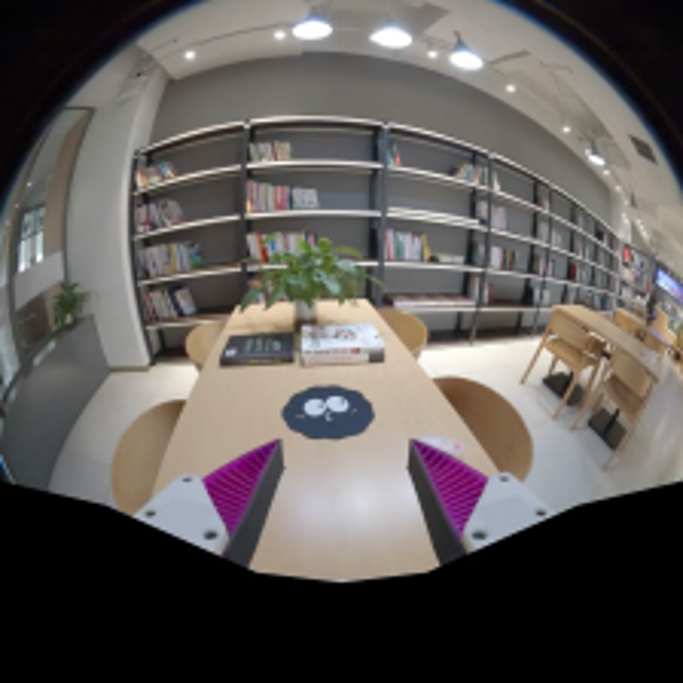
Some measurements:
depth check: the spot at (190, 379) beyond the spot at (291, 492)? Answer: yes
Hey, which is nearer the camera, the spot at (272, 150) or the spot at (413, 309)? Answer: the spot at (272, 150)
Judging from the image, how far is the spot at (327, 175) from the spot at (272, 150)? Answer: 55cm
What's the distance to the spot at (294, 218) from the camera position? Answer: 216cm
